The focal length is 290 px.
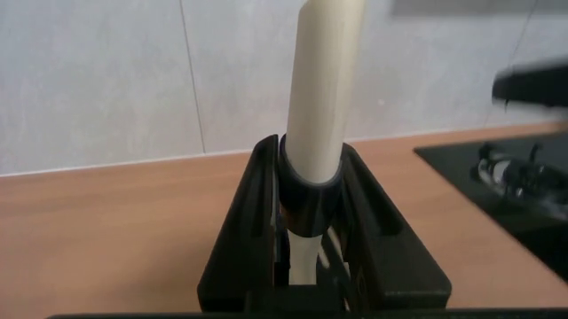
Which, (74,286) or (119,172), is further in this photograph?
(119,172)

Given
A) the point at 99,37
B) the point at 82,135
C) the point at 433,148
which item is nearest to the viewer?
the point at 99,37

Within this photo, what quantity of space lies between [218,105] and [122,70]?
21.2 cm

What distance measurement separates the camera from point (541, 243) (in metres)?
0.507

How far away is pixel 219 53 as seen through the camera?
62.5 centimetres

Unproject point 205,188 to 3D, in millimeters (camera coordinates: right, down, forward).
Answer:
(-158, 51, 586)

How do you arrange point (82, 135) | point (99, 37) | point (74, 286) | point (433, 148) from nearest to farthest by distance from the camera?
1. point (74, 286)
2. point (99, 37)
3. point (82, 135)
4. point (433, 148)

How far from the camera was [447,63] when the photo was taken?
0.781 metres

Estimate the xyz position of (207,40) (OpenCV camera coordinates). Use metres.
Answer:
(-0.160, -0.258, 0.603)

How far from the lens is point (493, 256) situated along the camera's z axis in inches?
18.75

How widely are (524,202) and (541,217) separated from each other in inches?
1.73

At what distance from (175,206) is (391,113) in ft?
2.075

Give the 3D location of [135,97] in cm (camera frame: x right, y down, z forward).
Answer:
(-32.8, -14.5, 63.4)

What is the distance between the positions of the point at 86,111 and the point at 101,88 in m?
0.067

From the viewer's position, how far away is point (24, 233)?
0.460 m

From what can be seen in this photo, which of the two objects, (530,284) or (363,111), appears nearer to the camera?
(530,284)

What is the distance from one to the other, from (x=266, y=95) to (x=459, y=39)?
1.736ft

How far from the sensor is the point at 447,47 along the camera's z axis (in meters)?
0.755

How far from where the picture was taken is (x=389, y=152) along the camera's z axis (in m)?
0.761

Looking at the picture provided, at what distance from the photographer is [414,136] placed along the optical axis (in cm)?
85.8

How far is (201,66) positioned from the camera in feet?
2.066

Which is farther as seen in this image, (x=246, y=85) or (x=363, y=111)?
(x=363, y=111)

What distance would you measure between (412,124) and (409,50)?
9.14 inches
